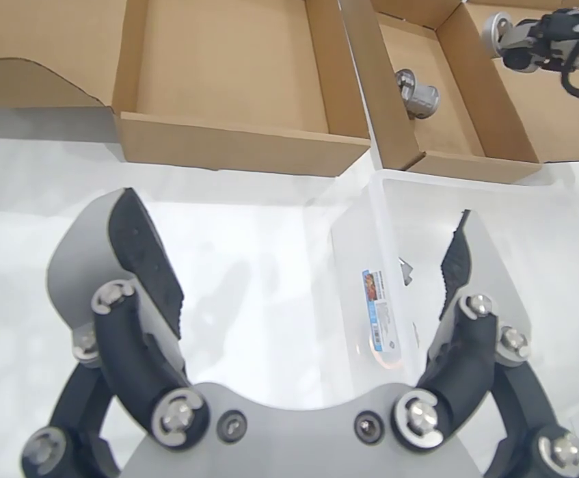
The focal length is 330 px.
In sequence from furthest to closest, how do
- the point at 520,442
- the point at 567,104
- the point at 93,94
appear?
the point at 567,104 > the point at 93,94 > the point at 520,442

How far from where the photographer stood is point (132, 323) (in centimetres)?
8.0

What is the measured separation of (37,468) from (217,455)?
0.042 m

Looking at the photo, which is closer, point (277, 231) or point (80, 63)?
point (80, 63)

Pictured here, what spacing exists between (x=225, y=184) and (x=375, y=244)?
5.81 inches

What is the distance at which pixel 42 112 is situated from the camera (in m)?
0.262

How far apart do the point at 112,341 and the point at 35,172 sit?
248 mm

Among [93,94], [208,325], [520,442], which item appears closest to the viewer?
[520,442]

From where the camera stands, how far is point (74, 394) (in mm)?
83

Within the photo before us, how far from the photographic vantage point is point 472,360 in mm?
76

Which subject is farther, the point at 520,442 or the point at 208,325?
the point at 208,325

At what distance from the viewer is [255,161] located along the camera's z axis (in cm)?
29.3

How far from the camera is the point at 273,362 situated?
10.86 inches

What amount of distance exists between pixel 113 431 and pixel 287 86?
0.354m

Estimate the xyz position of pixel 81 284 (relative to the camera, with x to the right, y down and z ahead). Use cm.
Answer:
(-5.3, 1.2, 8.4)

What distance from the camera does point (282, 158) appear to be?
29.4 centimetres

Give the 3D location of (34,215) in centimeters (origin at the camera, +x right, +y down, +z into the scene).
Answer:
(-19.4, -1.7, 24.1)

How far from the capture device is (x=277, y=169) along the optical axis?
317 mm

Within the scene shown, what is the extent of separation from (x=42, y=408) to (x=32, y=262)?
98 mm

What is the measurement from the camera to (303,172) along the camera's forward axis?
33.0cm

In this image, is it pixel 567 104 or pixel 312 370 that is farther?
pixel 567 104

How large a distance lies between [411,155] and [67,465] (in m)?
0.340

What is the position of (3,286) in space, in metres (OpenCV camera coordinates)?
(-0.199, 0.034, 0.222)
